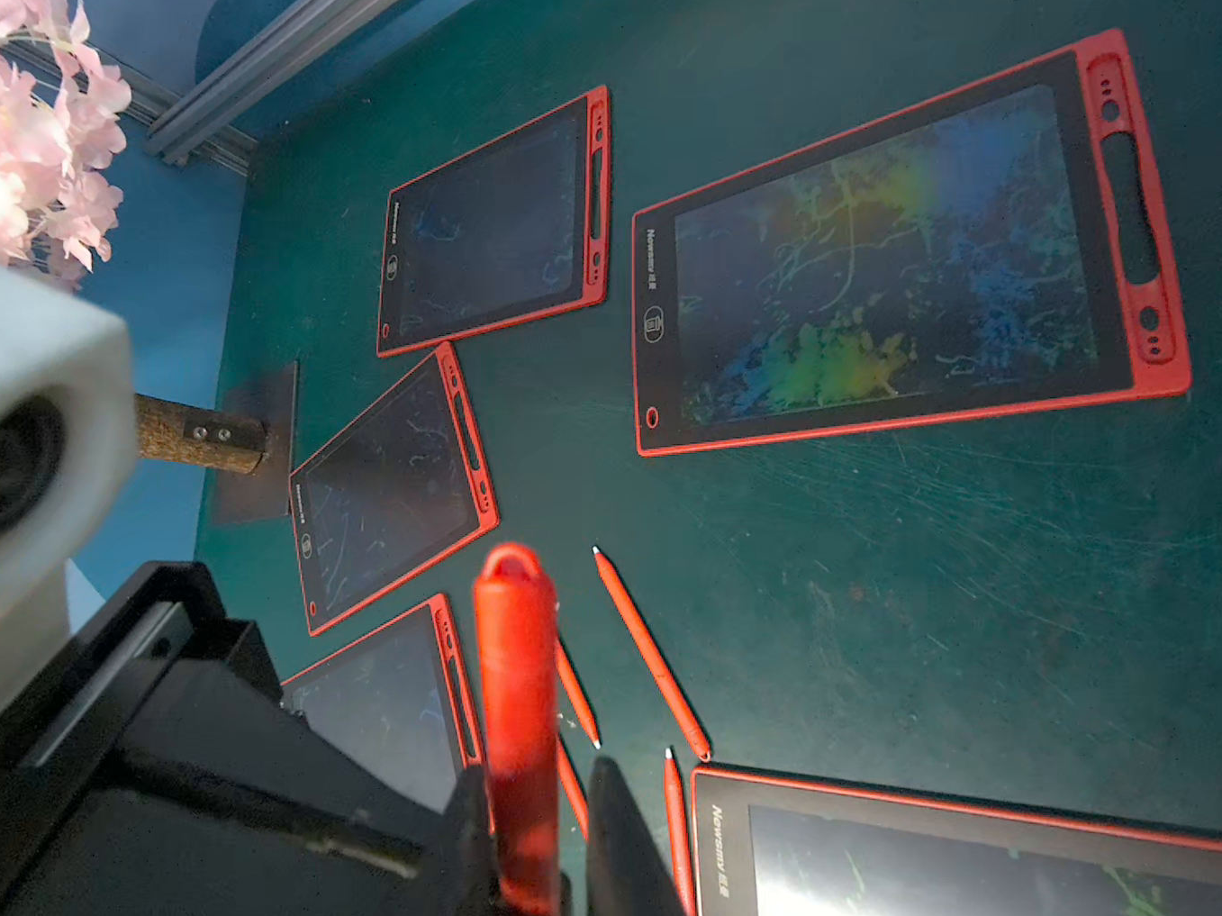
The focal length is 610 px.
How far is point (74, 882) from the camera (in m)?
0.085
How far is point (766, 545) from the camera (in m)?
0.304
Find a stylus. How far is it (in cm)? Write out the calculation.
Location: (515, 702)
Opposite edges: (483, 734), (557, 731)
Apparent span = √((557 - 483)² + (734 - 731)²) = 74 px
Real span ≈ 1.0 cm
Depth = focal length · real span / apparent span = 610 · 1.0 / 74 = 8.2 cm
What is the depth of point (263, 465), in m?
0.606
